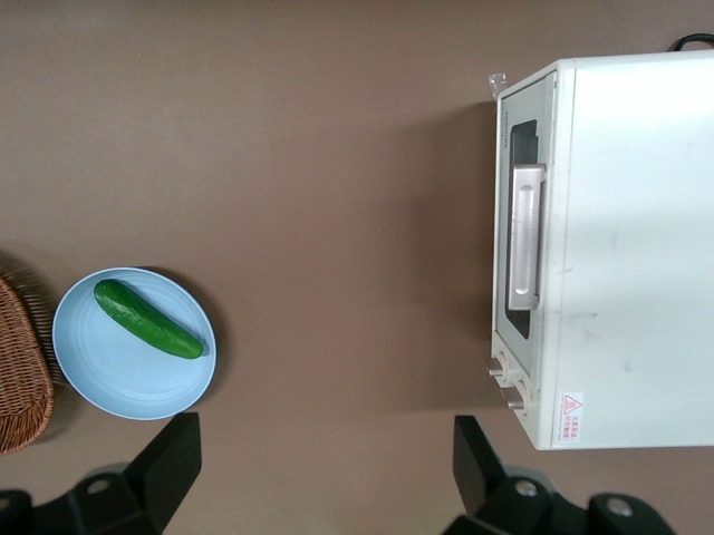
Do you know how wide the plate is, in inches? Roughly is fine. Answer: 9 in
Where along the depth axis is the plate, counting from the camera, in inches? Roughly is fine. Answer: 24 in
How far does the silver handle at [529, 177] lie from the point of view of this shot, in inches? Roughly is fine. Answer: 15 in
